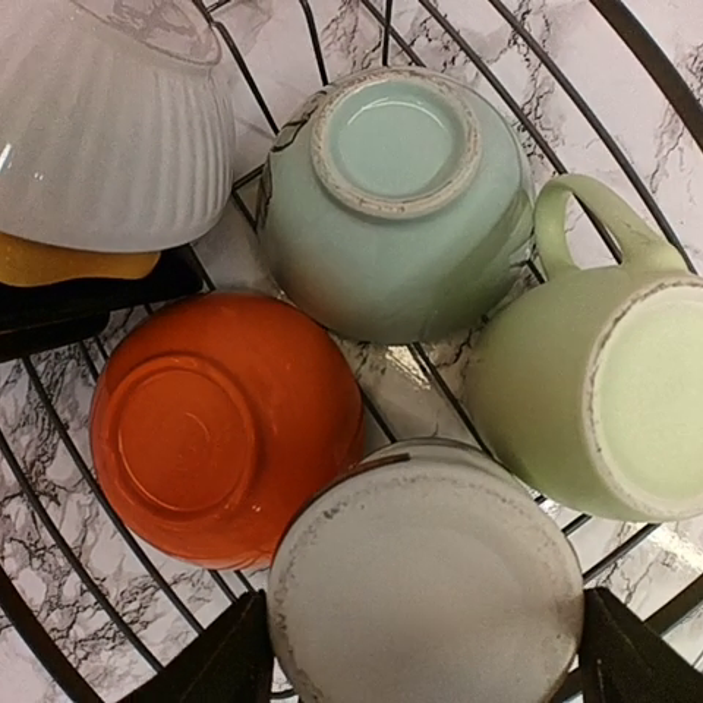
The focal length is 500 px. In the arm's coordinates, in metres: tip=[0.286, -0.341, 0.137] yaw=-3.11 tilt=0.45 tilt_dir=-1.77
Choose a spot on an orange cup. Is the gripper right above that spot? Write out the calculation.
Orange cup: pixel (226, 413)
Where the gripper would land: (424, 619)
Offset right in the image ≈ -0.055 m
Offset up in the image ≈ 0.040 m
Image right, in the arm's axes = (cos(yaw), sin(yaw)) = (cos(-3.11), sin(-3.11)) = (-1.000, -0.032)
Image up, in the arm's axes = (-sin(yaw), cos(yaw)) = (0.032, -1.000)
Move = offset right × image right + offset up × image up = -0.055 × (-1.000, -0.032) + 0.040 × (0.032, -1.000) = (0.056, -0.038) m
Goal = tip + move = (0.286, -0.341) + (0.056, -0.038) = (0.342, -0.379) m
Length of the move = √(0.056² + (-0.038)²) = 0.068 m
Lined up (within 0.02 m)? 0.068 ≥ 0.02, so no
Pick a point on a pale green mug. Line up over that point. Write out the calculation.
Pale green mug: pixel (620, 384)
Where the gripper would land: (424, 619)
Offset right in the image ≈ 0.044 m
Offset up in the image ≈ 0.048 m
Image right, in the arm's axes = (cos(yaw), sin(yaw)) = (cos(-3.11), sin(-3.11)) = (-1.000, -0.032)
Image up, in the arm's axes = (-sin(yaw), cos(yaw)) = (0.032, -1.000)
Move = offset right × image right + offset up × image up = 0.044 × (-1.000, -0.032) + 0.048 × (0.032, -1.000) = (-0.042, -0.049) m
Goal = tip + move = (0.286, -0.341) + (-0.042, -0.049) = (0.244, -0.390) m
Length of the move = √((-0.042)² + (-0.049)²) = 0.065 m
Lined up to begin with (within 0.02 m)? 0.065 ≥ 0.02, so no
